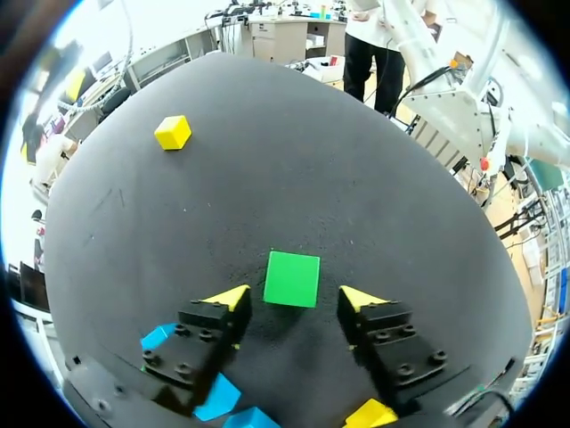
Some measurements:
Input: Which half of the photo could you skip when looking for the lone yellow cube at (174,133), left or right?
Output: right
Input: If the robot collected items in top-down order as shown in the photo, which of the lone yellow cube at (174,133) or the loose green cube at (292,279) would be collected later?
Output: the loose green cube
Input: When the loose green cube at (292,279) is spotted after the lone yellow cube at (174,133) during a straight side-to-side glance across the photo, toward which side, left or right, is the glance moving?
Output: right
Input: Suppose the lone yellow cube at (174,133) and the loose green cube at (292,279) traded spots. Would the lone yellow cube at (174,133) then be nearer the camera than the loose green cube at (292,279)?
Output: yes
